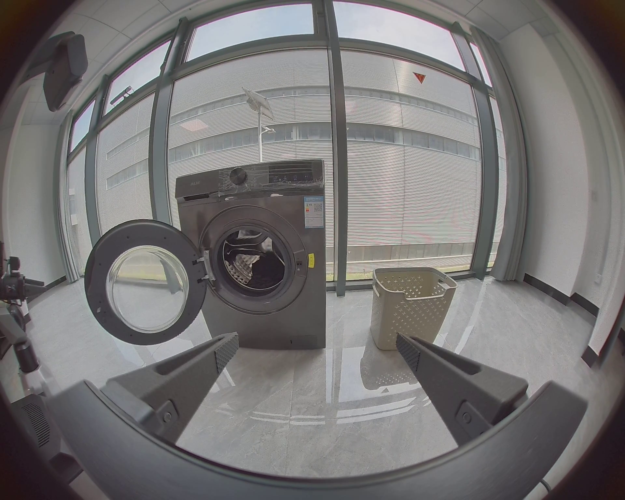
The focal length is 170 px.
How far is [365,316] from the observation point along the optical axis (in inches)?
39.15

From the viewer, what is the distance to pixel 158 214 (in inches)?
42.20

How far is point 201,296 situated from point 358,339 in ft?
2.553

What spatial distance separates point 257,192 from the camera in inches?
21.46

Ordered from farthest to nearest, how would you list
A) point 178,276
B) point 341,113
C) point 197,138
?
point 197,138
point 341,113
point 178,276

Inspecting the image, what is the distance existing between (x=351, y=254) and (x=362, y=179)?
21.74 inches

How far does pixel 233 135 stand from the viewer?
1051mm

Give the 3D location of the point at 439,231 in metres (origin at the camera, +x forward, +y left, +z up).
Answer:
(1.238, -1.081, 0.154)

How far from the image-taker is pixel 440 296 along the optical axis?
1.998 ft

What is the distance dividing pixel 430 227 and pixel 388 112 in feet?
3.101

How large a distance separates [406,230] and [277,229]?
1.070 metres

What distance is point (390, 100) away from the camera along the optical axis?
2.984 feet

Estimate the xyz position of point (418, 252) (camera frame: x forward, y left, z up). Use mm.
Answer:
(1292, -894, -21)

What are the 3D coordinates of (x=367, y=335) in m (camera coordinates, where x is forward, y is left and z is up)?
(0.836, -0.297, -0.467)

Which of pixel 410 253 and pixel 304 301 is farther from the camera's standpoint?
pixel 410 253

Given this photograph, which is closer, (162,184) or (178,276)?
(178,276)

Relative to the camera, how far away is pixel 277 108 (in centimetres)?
100.3

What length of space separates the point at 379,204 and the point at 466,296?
1053mm

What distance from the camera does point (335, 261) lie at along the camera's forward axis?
1.243m

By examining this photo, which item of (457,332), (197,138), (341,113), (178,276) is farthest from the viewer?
(197,138)

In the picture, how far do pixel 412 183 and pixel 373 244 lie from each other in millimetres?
558

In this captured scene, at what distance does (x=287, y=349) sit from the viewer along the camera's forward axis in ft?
2.465

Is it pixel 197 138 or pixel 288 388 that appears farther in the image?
pixel 197 138
